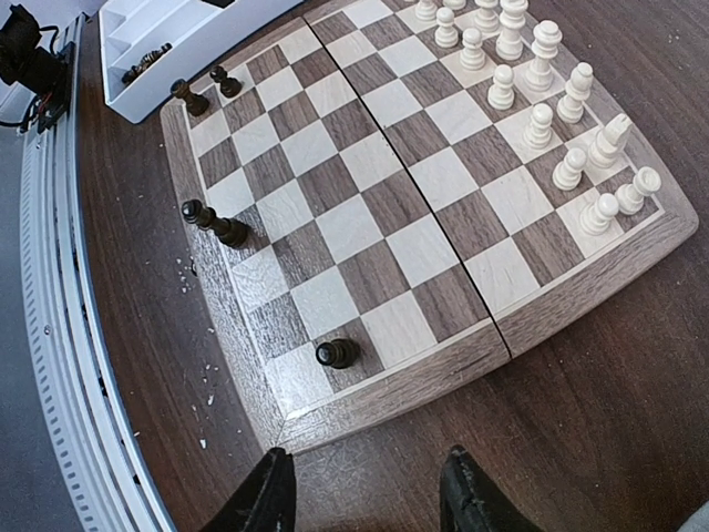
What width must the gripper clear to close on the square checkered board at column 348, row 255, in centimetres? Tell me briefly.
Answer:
Somewhere near 11.8 cm.
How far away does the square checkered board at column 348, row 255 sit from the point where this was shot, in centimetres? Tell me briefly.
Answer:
About 20.1 cm from the camera.
